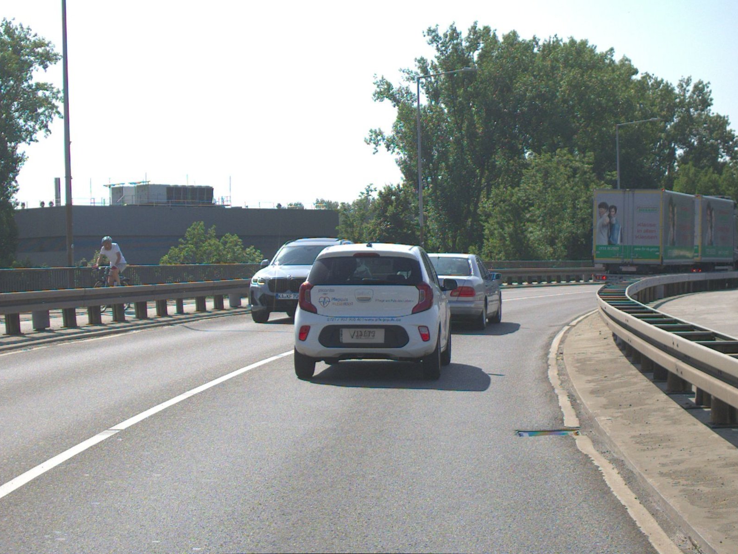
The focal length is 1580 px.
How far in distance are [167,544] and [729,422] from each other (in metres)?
5.24

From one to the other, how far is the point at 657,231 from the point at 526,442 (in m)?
44.9

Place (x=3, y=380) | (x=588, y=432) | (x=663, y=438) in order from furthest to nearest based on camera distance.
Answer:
1. (x=3, y=380)
2. (x=588, y=432)
3. (x=663, y=438)

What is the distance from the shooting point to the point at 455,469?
1035 cm

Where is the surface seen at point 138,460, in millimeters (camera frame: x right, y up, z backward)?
(-1491, -1183, -10212)

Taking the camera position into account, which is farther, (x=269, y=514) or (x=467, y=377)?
(x=467, y=377)

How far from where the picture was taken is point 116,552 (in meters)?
7.40

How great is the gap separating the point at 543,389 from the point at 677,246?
4021 centimetres

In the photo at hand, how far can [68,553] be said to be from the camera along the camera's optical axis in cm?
739

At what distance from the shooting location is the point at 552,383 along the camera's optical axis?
1639 centimetres

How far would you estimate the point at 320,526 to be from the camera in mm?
8070

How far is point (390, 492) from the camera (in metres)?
9.21

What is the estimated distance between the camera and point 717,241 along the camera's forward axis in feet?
207

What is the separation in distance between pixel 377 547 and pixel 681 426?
187 inches

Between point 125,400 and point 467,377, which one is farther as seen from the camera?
point 467,377

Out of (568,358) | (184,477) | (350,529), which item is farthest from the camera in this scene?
(568,358)

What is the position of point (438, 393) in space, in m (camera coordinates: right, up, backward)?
(0.67, -1.12, -15.32)

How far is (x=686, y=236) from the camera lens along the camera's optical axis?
5713cm

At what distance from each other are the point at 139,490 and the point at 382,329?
7.46 meters

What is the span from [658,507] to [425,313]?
7797 mm

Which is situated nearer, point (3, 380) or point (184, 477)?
point (184, 477)

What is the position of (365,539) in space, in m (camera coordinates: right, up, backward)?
(-0.02, -1.27, -7.72)

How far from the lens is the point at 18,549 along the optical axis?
24.3ft
